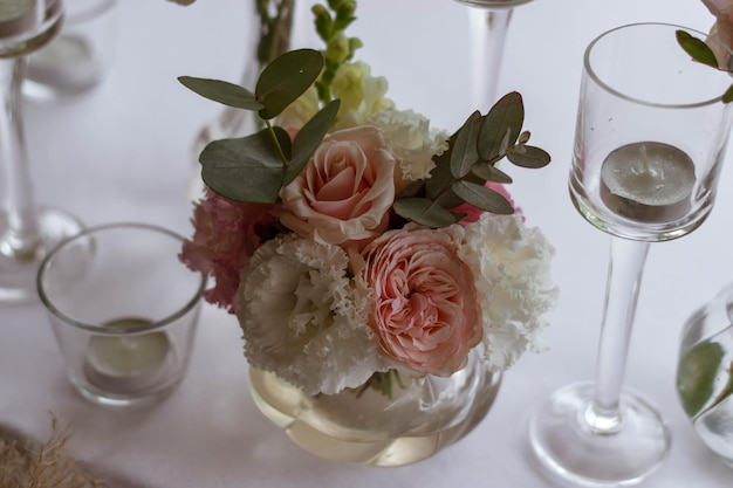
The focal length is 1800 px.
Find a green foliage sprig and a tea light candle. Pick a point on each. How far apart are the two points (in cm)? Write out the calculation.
Green foliage sprig: pixel (271, 143), depth ≈ 70.1 cm
Tea light candle: pixel (648, 181), depth ≈ 69.8 cm
Difference in the image plane ≈ 14.7 cm
Depth difference = 70.1 - 69.8 = 0.3 cm
Distance = √(difference in the image plane² + depth difference²) = √(14.7² + 0.3²) = 14.7 cm
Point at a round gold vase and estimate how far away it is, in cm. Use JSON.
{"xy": [381, 414], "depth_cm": 75.8}
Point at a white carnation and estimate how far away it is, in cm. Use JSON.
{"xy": [306, 316], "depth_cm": 69.2}
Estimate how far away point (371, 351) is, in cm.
68.9
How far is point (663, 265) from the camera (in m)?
0.880
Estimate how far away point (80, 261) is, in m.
0.856
